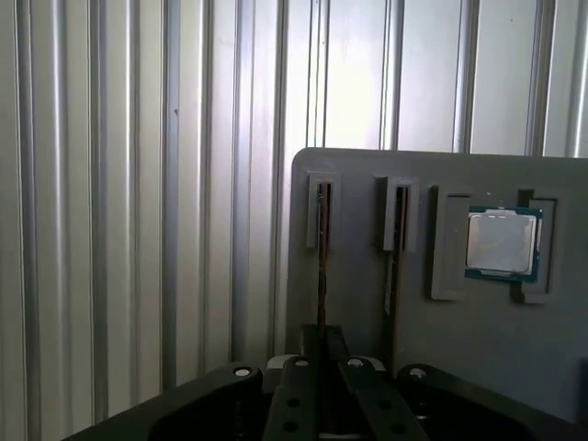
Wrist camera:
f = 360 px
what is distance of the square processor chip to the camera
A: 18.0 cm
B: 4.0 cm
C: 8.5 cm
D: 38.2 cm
A
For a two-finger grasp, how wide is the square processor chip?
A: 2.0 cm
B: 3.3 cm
B
